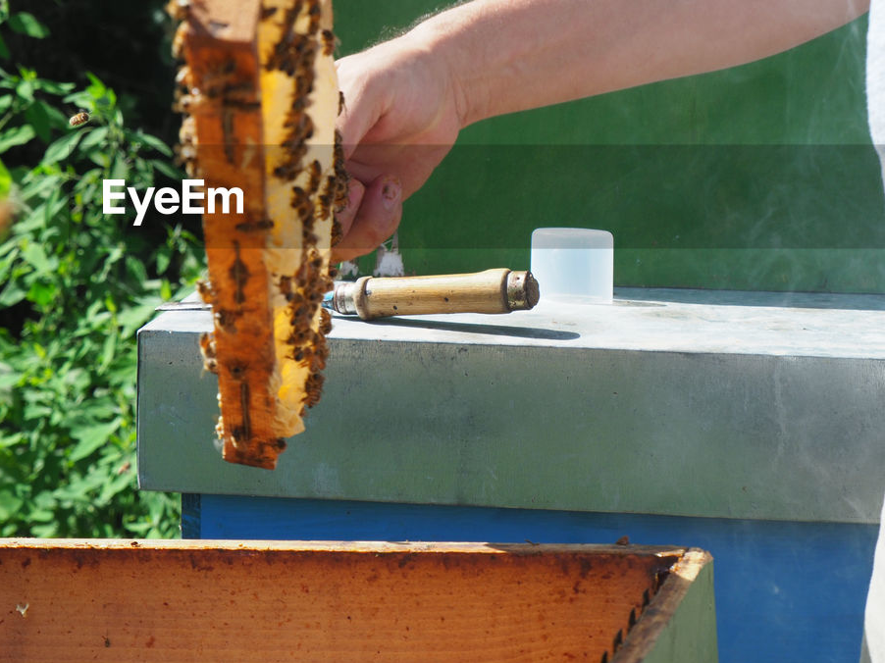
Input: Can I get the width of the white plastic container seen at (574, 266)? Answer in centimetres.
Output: 5.0 cm
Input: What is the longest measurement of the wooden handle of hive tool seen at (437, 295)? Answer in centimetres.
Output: 11.9 cm
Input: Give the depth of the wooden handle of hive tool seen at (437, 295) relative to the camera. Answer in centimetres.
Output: 103.4 cm
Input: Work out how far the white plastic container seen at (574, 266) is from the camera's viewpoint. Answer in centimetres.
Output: 115.6 cm
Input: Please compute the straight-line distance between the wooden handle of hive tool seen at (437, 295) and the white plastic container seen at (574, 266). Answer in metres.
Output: 0.157 m
